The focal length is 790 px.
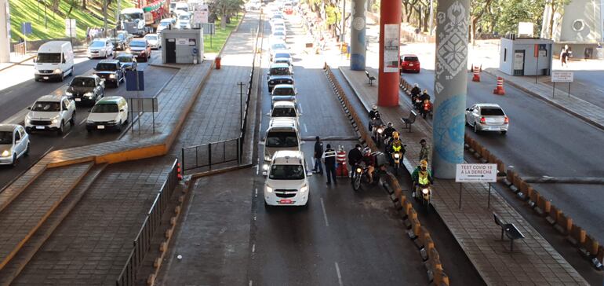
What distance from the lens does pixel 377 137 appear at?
3522 centimetres

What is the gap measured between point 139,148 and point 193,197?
592cm

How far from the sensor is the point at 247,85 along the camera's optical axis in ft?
177

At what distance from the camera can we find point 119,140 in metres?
34.0

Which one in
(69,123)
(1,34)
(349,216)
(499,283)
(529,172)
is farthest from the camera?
(1,34)

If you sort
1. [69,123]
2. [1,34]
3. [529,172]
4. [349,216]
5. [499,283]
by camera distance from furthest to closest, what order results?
1. [1,34]
2. [69,123]
3. [529,172]
4. [349,216]
5. [499,283]

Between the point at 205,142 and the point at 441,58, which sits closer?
the point at 441,58

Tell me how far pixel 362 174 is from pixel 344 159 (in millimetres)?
1400

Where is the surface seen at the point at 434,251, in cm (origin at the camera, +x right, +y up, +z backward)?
(336, -276, -2005)

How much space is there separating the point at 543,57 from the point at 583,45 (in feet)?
49.7

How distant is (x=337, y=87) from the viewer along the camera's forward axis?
52.9m

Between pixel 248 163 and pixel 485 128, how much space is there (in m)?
12.4

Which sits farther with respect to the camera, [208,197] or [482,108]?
[482,108]

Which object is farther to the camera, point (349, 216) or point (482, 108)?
point (482, 108)

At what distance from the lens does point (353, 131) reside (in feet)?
128

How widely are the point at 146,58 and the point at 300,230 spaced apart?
48160 millimetres

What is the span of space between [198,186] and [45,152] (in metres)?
7.55

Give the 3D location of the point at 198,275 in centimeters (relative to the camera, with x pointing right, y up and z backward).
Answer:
(-260, -330, -1973)

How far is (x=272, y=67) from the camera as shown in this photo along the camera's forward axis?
180 ft

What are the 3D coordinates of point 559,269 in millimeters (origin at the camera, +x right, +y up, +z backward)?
(6462, -3157, -19797)

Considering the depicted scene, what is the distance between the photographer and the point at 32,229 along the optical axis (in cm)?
2198

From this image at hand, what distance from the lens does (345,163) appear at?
99.1ft

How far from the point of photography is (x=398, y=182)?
93.2 feet
